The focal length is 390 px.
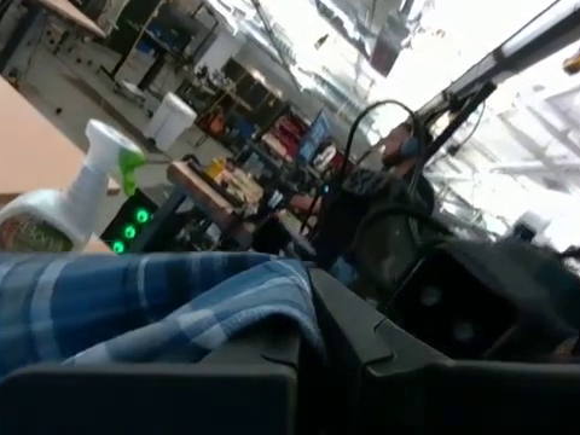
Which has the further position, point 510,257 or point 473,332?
point 510,257

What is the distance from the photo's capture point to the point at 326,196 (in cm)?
63.8

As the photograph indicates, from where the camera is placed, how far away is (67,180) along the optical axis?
854 mm

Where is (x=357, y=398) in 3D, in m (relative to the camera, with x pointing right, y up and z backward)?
(0.011, -0.030, -0.064)

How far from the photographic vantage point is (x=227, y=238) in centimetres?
163.2

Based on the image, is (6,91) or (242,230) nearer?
(6,91)

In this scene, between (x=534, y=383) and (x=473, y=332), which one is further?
(x=473, y=332)

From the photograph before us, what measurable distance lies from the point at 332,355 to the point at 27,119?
1145 mm

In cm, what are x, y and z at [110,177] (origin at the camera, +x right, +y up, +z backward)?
(-22.9, 5.2, -48.8)

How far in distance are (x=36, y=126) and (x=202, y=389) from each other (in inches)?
45.23

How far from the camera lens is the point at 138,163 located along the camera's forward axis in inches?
19.02

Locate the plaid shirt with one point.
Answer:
(247,296)

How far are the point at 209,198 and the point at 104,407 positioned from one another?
5.273 ft

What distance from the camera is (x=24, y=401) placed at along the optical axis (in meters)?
0.033

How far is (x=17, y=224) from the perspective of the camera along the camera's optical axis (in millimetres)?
460

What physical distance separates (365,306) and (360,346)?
0.055ft

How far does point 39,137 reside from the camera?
928mm

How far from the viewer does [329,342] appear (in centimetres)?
7.9
